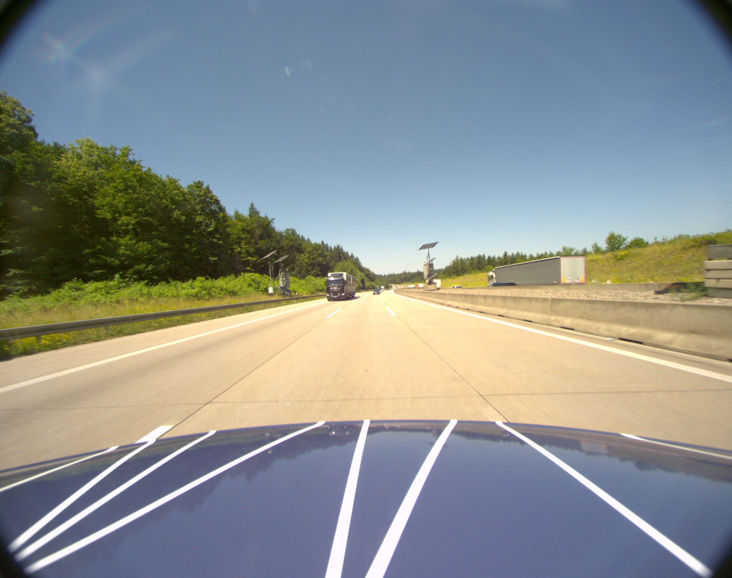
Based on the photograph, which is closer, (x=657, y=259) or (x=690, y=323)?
(x=690, y=323)

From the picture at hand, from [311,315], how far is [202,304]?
336 inches

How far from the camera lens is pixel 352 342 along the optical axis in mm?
7988

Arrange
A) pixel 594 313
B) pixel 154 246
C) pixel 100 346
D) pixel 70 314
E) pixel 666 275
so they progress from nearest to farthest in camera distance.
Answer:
1. pixel 594 313
2. pixel 100 346
3. pixel 70 314
4. pixel 666 275
5. pixel 154 246

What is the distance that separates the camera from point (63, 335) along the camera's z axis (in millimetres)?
8094

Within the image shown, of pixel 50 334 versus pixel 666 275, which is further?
pixel 666 275

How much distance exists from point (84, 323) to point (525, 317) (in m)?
17.4

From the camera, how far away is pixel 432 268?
35543 mm

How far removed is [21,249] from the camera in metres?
23.3

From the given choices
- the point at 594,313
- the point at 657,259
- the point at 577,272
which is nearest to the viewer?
the point at 594,313

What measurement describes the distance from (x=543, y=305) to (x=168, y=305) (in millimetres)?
19977

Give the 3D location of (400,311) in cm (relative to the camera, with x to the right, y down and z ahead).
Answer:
(227, 135, 1738)

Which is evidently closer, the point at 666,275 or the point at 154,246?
the point at 666,275

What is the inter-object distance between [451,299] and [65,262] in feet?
121

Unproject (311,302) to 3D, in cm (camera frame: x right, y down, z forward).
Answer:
(-700, 141, 3231)

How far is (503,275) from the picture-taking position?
38005 mm

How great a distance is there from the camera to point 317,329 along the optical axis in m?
10.8

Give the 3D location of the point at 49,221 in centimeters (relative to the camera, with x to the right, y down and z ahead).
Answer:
(-3093, -685, 2499)

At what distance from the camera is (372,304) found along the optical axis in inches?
1008

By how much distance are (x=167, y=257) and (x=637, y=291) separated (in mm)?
47578

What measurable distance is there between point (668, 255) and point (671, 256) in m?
0.52

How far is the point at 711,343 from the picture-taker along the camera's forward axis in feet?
16.2

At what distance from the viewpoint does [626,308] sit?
6.57 metres
